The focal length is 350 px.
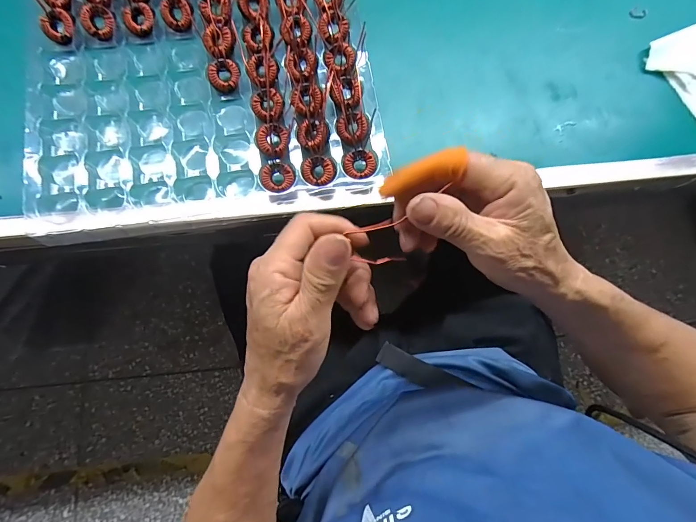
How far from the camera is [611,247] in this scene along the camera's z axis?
1046 millimetres

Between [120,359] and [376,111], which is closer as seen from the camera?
[376,111]

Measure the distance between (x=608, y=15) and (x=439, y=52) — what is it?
17.6 centimetres

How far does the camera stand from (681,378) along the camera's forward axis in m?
0.27

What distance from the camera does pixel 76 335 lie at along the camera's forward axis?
90.6cm

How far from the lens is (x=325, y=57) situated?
0.31 meters

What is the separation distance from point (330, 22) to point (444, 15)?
0.376 feet

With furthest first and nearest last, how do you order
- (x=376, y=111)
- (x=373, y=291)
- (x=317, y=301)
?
(x=376, y=111) → (x=373, y=291) → (x=317, y=301)

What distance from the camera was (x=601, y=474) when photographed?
219 millimetres

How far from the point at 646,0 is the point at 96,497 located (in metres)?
1.37

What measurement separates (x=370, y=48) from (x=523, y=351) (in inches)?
13.80

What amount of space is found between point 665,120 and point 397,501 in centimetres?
40.5

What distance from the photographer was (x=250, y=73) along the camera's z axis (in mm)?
310

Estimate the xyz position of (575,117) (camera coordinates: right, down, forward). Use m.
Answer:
(0.208, -0.131, 0.323)

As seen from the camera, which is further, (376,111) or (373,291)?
(376,111)

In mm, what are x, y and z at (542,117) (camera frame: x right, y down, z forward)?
(178, -131, 323)

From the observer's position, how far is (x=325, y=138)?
0.29 metres

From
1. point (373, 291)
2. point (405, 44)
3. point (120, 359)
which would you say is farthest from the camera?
point (120, 359)

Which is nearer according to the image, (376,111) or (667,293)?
(376,111)

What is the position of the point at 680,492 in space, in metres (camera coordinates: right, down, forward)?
(0.182, 0.126, 0.193)

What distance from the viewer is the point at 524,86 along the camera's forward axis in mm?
329

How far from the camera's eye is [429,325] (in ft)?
1.49

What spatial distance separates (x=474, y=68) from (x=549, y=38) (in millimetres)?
81
